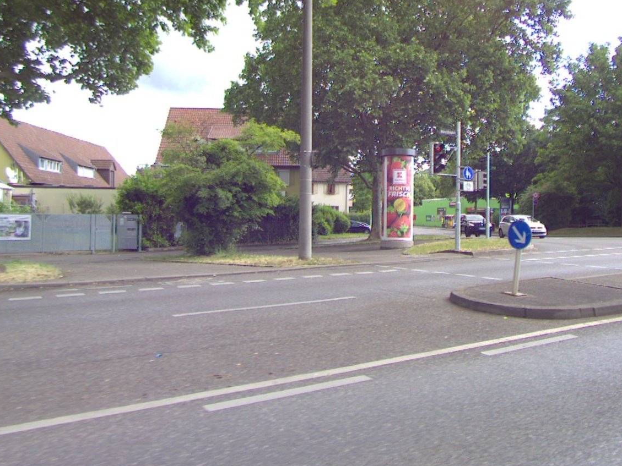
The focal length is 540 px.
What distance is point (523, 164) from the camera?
65.0 m

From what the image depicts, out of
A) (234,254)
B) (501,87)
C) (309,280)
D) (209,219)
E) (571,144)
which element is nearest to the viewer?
(309,280)

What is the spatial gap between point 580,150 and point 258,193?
109 feet

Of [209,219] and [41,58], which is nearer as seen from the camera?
[41,58]

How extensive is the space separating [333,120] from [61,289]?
60.2 ft

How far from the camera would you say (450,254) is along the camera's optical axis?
15934 millimetres

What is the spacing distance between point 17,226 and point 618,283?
852 inches

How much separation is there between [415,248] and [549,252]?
4.41m

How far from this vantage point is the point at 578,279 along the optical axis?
923 cm

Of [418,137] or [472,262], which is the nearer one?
[472,262]

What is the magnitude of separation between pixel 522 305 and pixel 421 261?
6.81 m

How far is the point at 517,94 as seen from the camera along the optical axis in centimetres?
3077

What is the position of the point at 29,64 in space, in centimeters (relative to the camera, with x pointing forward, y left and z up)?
(1455, 778, 447)

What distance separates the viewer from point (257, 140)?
61.7 ft

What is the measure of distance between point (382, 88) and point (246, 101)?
408 inches

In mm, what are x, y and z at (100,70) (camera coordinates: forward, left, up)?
(17595, 7015, 5193)

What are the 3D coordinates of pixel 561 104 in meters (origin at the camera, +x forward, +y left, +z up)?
(43.49, -20.04, 9.91)

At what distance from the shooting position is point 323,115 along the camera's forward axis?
27551 mm

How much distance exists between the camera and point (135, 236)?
86.6 ft

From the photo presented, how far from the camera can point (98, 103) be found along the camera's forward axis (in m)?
16.7

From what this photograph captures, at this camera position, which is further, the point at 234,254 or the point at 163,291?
the point at 234,254

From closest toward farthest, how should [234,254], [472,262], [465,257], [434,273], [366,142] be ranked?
[434,273], [472,262], [465,257], [234,254], [366,142]

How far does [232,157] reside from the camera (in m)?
20.5
